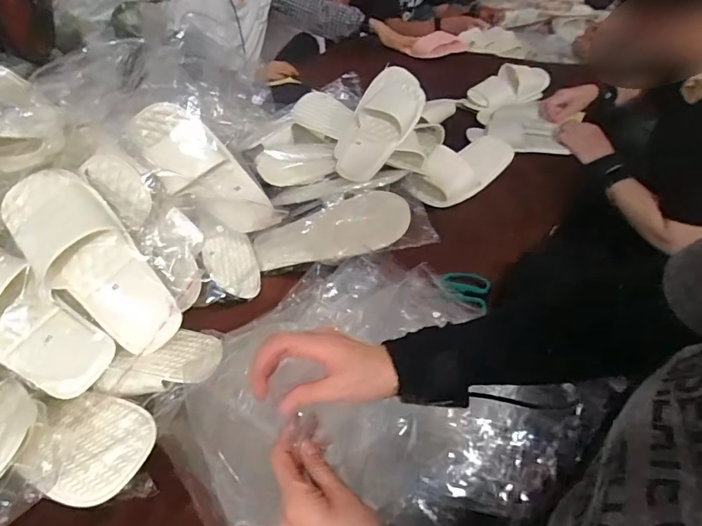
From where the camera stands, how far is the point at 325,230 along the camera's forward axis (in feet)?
2.412

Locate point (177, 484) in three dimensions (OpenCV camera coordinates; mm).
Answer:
(-189, 242, 487)

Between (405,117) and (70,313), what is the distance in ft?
2.027

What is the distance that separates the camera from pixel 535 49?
1.876m

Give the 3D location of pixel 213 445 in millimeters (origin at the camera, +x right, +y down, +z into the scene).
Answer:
(-149, 196, 484)

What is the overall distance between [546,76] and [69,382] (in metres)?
1.329

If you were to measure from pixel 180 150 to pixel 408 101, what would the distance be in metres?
0.431

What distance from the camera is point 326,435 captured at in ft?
1.396

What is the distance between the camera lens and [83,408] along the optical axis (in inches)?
19.98

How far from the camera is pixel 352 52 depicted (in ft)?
5.475

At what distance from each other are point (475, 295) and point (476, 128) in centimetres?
57.0

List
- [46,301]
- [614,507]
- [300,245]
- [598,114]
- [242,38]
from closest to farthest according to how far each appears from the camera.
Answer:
[614,507], [46,301], [300,245], [598,114], [242,38]

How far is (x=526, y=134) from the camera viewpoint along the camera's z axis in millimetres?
1086

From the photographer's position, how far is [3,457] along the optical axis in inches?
15.89

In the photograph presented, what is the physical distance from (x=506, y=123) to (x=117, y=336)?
94.3 centimetres

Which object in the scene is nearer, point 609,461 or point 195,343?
point 609,461

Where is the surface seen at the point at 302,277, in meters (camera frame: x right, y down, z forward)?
(-0.079, 0.023, 0.730)

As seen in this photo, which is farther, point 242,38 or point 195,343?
point 242,38

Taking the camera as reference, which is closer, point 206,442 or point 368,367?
point 368,367

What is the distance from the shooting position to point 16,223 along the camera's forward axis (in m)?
0.538

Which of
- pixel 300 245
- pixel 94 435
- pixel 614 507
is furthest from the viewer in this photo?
pixel 300 245

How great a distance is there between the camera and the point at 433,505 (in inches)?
18.58

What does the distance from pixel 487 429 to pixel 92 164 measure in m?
0.591
